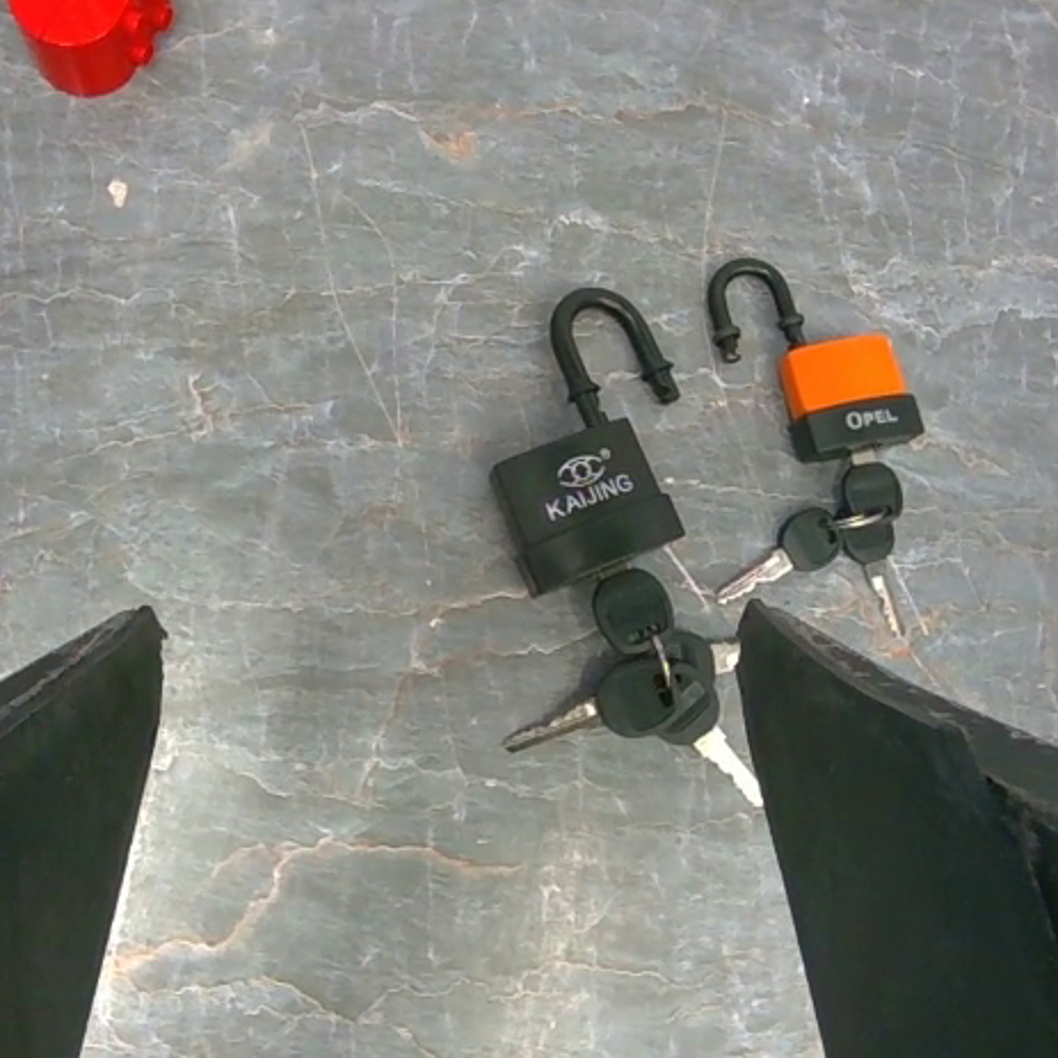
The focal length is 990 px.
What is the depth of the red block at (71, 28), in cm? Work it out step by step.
Physical size ≈ 5.2 cm
Edge pixels: (19, 28), (165, 28)
Apparent size = 165 − 19 = 146 px
Depth = focal length × physical size ÷ apparent size = 990 × 5.2 ÷ 146 = 35.3 cm
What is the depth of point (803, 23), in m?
0.41
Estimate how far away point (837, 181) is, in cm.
40.5
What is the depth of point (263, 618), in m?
0.34
